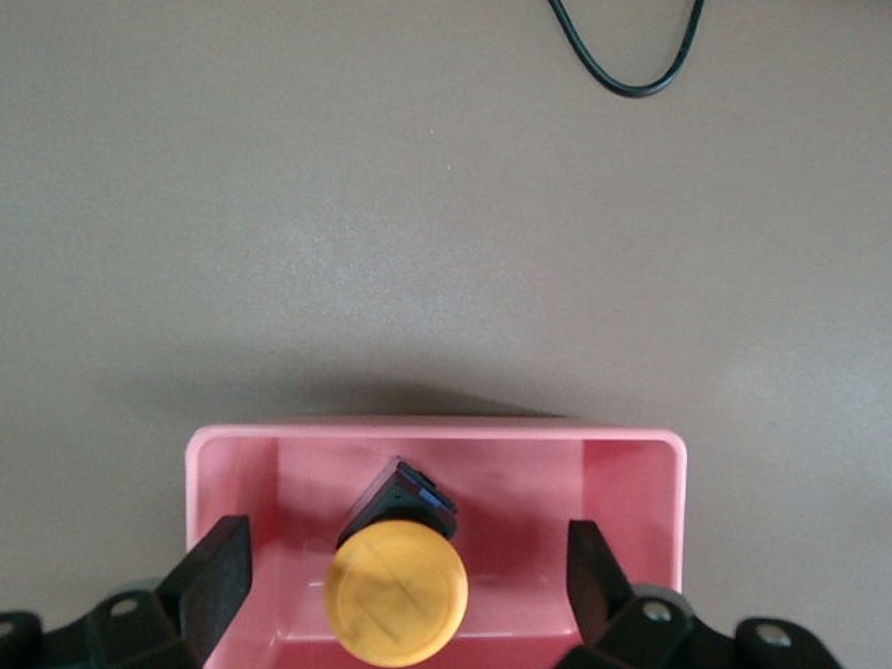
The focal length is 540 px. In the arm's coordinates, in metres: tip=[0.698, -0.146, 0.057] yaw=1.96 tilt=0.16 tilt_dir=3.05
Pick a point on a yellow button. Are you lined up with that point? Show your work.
Yellow button: pixel (397, 579)
Going straight down, the gripper lands at: (414, 532)
Offset right in the image: about -0.005 m
Offset up in the image: about -0.004 m
Image right, in the arm's axes = (cos(yaw), sin(yaw)) = (cos(1.96), sin(1.96)) = (-0.379, 0.925)
Image up, in the arm's axes = (-sin(yaw), cos(yaw)) = (-0.925, -0.379)
Move = offset right * image right + offset up * image up = -0.005 * (-0.379, 0.925) + (-0.004) * (-0.925, -0.379) = (0.006, -0.003) m
New position = tip + move = (0.698, -0.146) + (0.006, -0.003) = (0.704, -0.149) m
Distance to move = sqrt(0.006^2 + (-0.003)^2) = 0.007 m
Lined up (within 0.02 m)? 0.007 < 0.02, so yes
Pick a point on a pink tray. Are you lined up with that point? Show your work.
Pink tray: pixel (519, 477)
Going straight down, the gripper lands at: (414, 532)
Offset right in the image: about 0.045 m
Offset up in the image: about 0.002 m
Image right, in the arm's axes = (cos(yaw), sin(yaw)) = (cos(1.96), sin(1.96)) = (-0.379, 0.925)
Image up, in the arm's axes = (-sin(yaw), cos(yaw)) = (-0.925, -0.379)
Move = offset right * image right + offset up * image up = 0.045 * (-0.379, 0.925) + 0.002 * (-0.925, -0.379) = (-0.019, 0.041) m
New position = tip + move = (0.698, -0.146) + (-0.019, 0.041) = (0.679, -0.105) m
Distance to move = sqrt((-0.019)^2 + 0.041^2) = 0.045 m
Lined up (within 0.02 m)? 0.045 >= 0.02, so no
